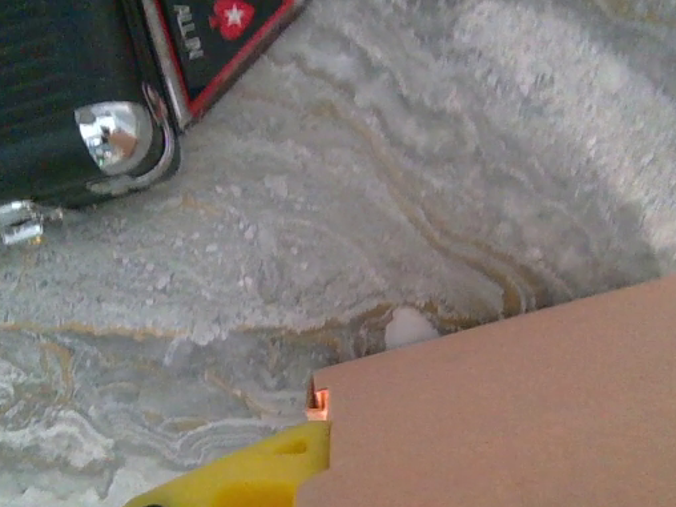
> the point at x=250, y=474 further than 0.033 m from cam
yes
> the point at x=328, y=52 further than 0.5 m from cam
no
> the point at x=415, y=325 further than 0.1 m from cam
yes
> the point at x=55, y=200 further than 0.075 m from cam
yes
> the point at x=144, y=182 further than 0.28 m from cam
no
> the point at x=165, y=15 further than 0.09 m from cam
yes
